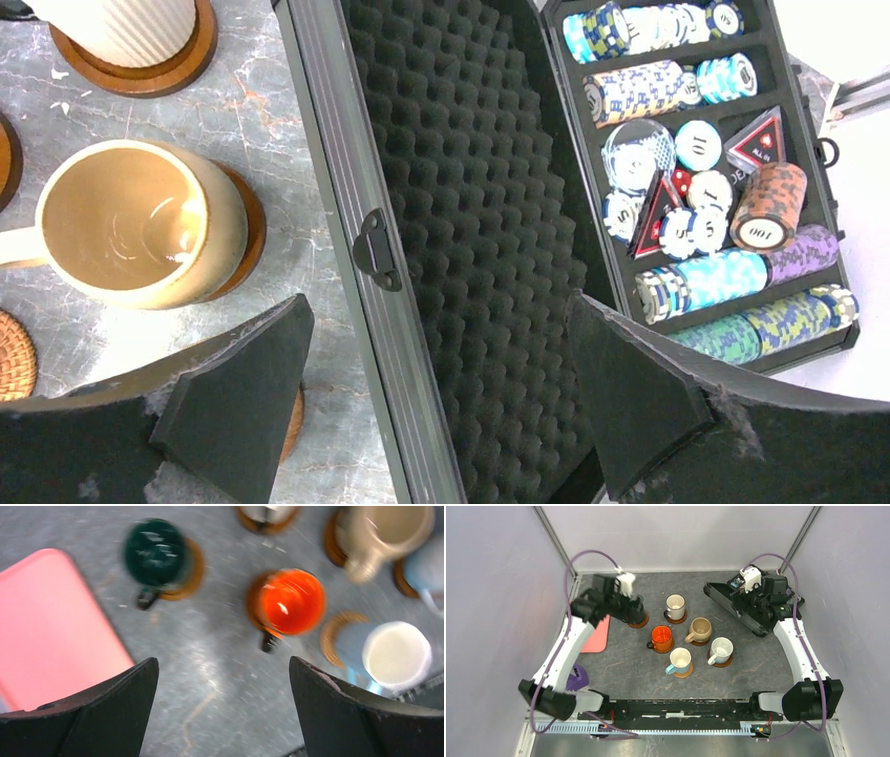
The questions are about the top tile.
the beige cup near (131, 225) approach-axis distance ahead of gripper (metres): 0.118
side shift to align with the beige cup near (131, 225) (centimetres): left by 20.2
